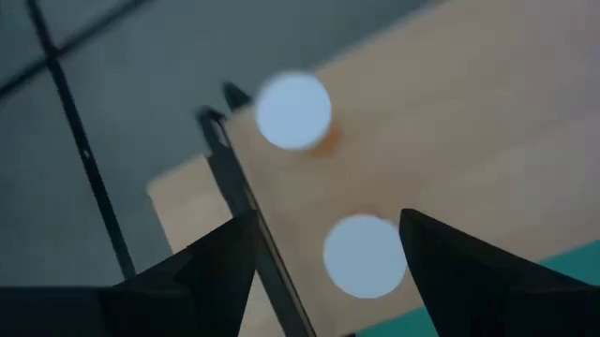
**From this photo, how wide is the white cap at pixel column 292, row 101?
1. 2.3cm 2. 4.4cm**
2

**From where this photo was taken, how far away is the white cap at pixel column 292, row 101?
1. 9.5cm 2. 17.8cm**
2

